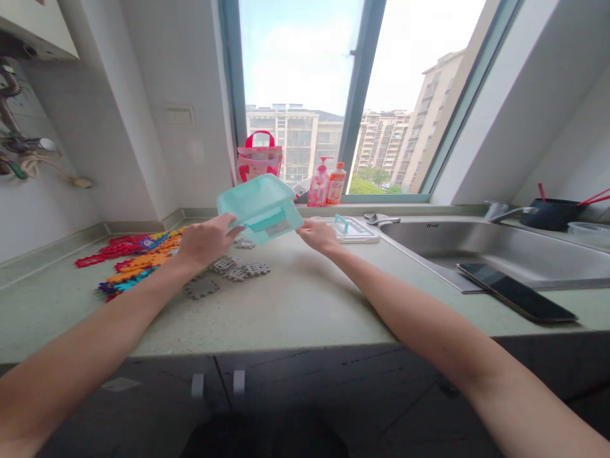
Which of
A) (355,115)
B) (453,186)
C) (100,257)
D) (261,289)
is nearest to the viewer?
(261,289)

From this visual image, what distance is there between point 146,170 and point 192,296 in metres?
0.504

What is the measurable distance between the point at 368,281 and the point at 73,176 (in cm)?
75.0

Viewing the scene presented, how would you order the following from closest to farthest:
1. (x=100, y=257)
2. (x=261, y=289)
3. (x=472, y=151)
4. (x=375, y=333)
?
1. (x=375, y=333)
2. (x=261, y=289)
3. (x=100, y=257)
4. (x=472, y=151)

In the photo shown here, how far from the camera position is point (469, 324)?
0.260m

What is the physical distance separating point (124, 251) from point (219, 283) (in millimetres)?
313

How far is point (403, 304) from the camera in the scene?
0.280 meters

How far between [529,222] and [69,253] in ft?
4.834

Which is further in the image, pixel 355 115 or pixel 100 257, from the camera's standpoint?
pixel 355 115

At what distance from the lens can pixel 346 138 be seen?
0.809 metres

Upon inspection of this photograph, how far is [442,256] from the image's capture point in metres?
0.874

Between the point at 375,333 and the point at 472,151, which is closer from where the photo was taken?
the point at 375,333

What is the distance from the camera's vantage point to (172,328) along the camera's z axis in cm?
26.7

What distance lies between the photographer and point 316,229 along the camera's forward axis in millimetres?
456

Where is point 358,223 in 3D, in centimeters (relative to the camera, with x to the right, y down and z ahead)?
(18.4, -2.7, 74.1)

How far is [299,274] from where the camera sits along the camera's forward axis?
0.423 metres

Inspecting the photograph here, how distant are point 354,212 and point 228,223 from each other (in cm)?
61.4

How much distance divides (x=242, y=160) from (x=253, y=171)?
0.235ft

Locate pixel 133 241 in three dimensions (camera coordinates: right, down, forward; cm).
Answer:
(-48.6, 4.8, 49.2)

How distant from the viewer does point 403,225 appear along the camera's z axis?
0.836 metres

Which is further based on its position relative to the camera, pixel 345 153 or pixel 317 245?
pixel 345 153

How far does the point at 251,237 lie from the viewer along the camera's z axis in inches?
22.60

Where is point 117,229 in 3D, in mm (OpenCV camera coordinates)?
(-619, 2, 564)
